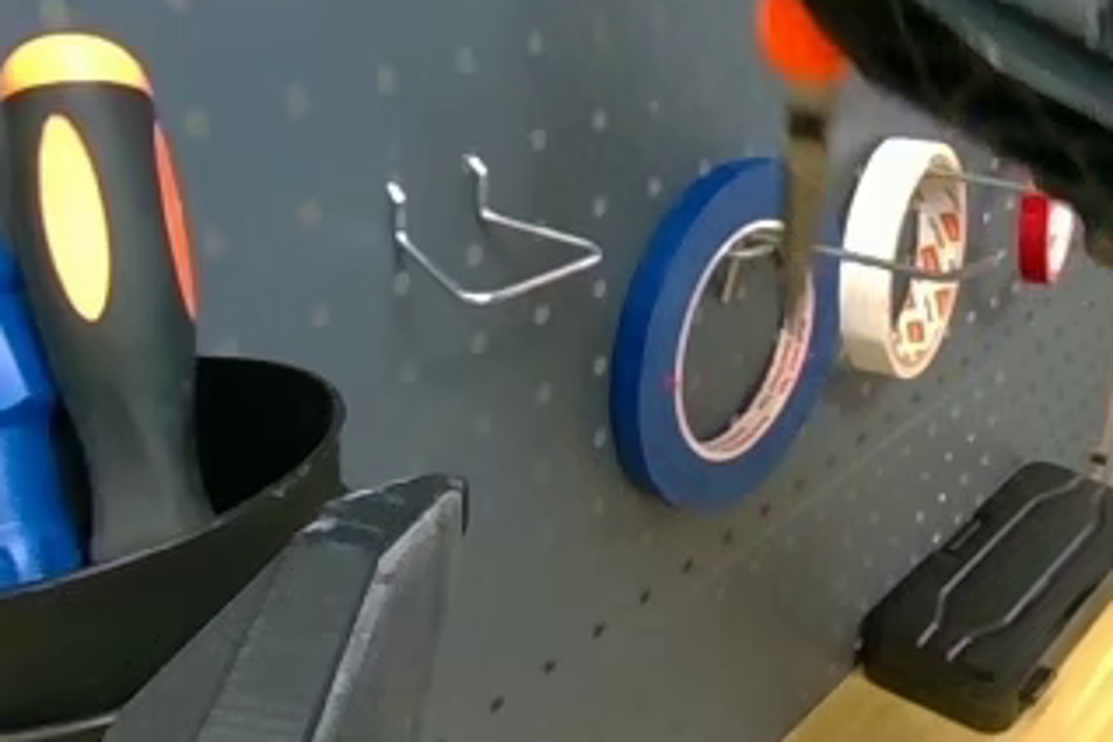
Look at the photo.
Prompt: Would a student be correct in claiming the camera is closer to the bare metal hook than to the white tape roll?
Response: Yes

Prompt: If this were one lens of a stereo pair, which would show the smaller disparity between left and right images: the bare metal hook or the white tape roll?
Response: The white tape roll

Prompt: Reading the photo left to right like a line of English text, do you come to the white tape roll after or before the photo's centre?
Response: After

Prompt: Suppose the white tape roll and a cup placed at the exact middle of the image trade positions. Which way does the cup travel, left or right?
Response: Right

